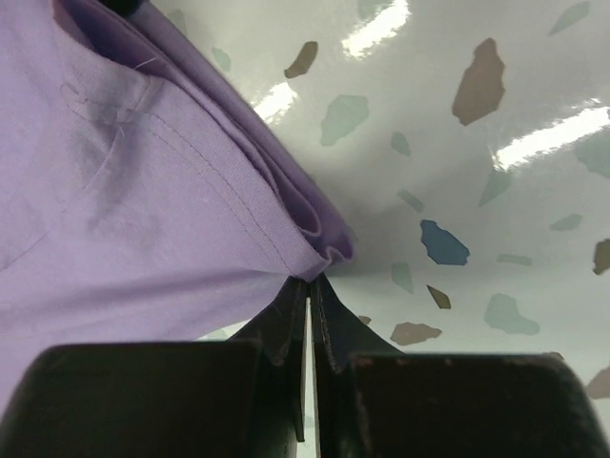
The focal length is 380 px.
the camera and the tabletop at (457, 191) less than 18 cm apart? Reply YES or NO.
YES.
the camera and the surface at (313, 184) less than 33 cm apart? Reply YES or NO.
YES.
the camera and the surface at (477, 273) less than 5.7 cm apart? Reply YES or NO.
NO.
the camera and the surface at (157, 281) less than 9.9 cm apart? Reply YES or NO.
NO.
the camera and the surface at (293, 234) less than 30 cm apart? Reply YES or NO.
YES.
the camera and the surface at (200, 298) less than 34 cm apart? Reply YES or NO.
YES.
